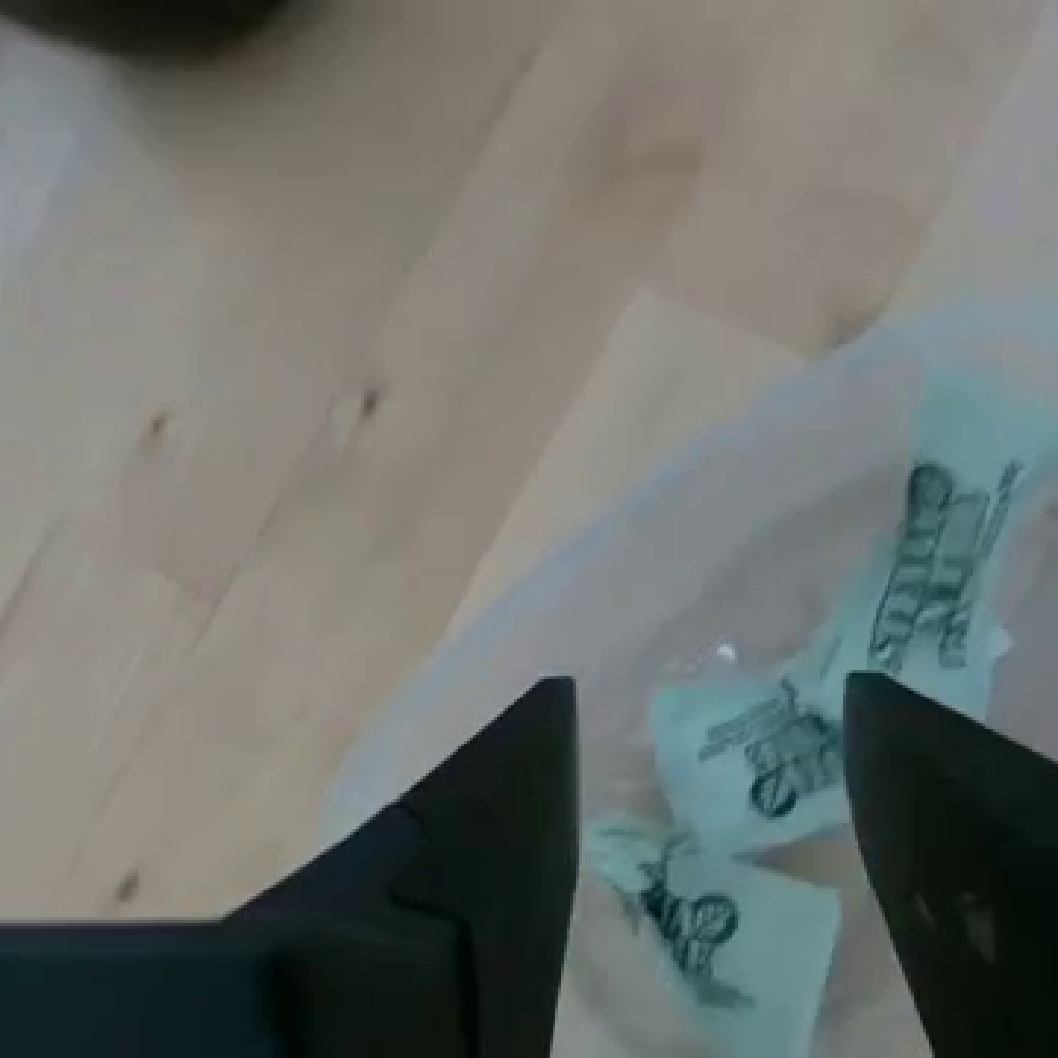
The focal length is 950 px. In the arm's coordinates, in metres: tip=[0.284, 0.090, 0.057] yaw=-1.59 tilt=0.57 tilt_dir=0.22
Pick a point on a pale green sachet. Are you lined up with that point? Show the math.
Pale green sachet: at (736, 921)
Where the gripper would land: (727, 716)
Error right in the image ≈ 0.001 m
Error up in the image ≈ -0.035 m
Image right, in the arm's axes = (cos(yaw), sin(yaw)) = (cos(-1.59), sin(-1.59)) = (-0.019, -1.000)
Image up, in the arm's axes = (-sin(yaw), cos(yaw)) = (1.000, -0.019)
Move = error right * image right + error up * image up = 0.001 * (-0.019, -1.000) + (-0.035) * (1.000, -0.019) = (-0.035, 0.000) m
New position = tip + move = (0.284, 0.090) + (-0.035, 0.000) = (0.249, 0.090) m
Length of the move = sqrt((-0.035)^2 + 0.000^2) = 0.035 m
Lined up (within 0.02 m)? 0.035 >= 0.02, so no
